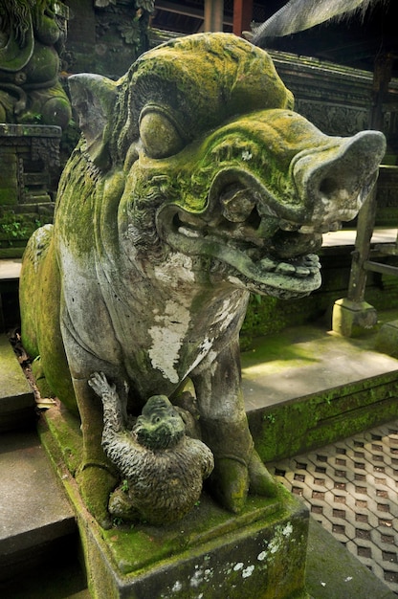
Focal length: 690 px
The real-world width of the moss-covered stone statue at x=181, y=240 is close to 0.52 m.
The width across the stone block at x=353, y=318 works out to 0.19 m.
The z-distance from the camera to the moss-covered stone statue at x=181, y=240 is 1.27 m.
